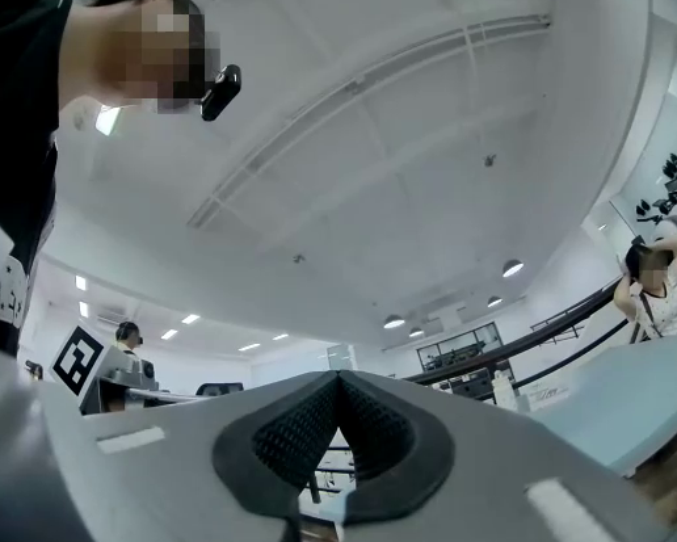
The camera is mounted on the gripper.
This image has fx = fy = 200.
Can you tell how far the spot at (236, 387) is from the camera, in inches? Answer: 45.9 in
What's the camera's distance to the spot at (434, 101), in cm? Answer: 192.4 cm
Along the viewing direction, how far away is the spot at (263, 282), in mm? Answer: 3478 mm
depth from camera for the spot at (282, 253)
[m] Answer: 3.799 m
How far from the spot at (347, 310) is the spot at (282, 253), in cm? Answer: 255.0 cm
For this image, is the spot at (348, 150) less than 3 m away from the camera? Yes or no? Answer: yes
